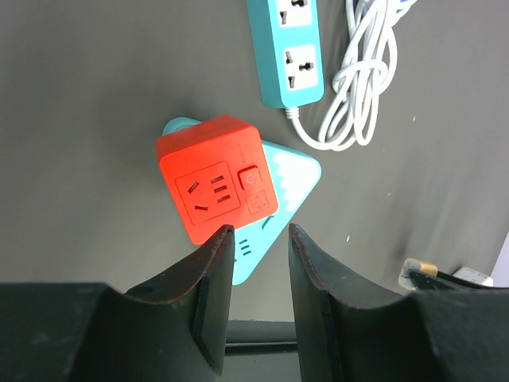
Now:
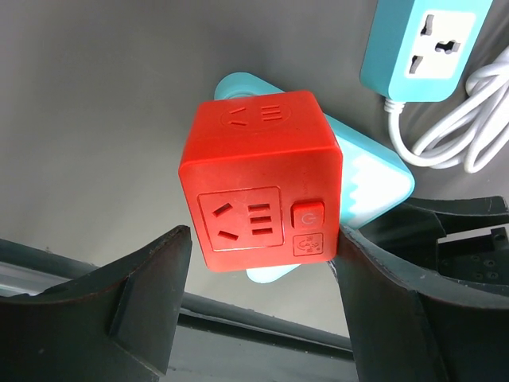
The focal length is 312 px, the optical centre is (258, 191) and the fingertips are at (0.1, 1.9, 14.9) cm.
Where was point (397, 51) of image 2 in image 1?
[277, 77]
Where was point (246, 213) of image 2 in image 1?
[210, 186]
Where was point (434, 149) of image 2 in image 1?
[333, 136]
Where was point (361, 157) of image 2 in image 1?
[278, 155]
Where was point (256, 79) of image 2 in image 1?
[190, 119]
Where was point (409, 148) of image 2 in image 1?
[316, 139]
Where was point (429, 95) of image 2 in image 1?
[310, 97]
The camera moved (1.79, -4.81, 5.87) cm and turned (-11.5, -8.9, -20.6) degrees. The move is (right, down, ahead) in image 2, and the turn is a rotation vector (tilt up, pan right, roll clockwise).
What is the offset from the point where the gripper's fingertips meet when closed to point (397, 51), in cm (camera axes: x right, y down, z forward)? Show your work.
Match in image 1: (277, 77)
Lens distortion: small
With the camera's turn undone = (277, 77) rotated by (11.5, 8.9, 20.6) degrees = (387, 21)
Parallax in y = 21 - 51 = -30 px
Pixels from centre = 21 - 191 = -170 px
Depth = (focal length · move down - pixels from centre · move ahead) / parallax = (312 · (-4.81) - (-170) · 5.87) / (-30) = (-1500.72 - (-997.9)) / (-30) = -502.82 / (-30) = 16.8 cm
Right of the camera = (x - centre x) · depth / focal length = (397 - 258) · 16.8 / 312 = 7.5 cm
Down from the camera = (y - centre y) · depth / focal length = (51 - 191) · 16.8 / 312 = -7.5 cm
Offset = (right, down, depth) - fingertips = (7.5, -7.5, 16.8) - (0.1, 1.9, 14.9) = (7.4, -9.4, 1.9) cm
Would the fingertips close on that exact spot? no
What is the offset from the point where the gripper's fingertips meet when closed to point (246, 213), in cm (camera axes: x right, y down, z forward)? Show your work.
Match in image 1: (210, 186)
Lens distortion: small
With the camera's turn undone = (210, 186) rotated by (11.5, 8.9, 20.6) degrees = (274, 116)
Parallax in y = 116 - 213 = -97 px
Pixels from centre = 116 - 191 = -75 px
Depth = (focal length · move down - pixels from centre · move ahead) / parallax = (312 · (-4.81) - (-75) · 5.87) / (-97) = (-1500.72 - (-440.25)) / (-97) = -1060.47 / (-97) = 10.9 cm
Right of the camera = (x - centre x) · depth / focal length = (246 - 258) · 10.9 / 312 = -0.4 cm
Down from the camera = (y - centre y) · depth / focal length = (213 - 191) · 10.9 / 312 = 0.8 cm
Offset = (right, down, depth) - fingertips = (-0.4, 0.8, 10.9) - (0.1, 1.9, 14.9) = (-0.5, -1.1, -4.0) cm
Would the fingertips close on that exact spot? no
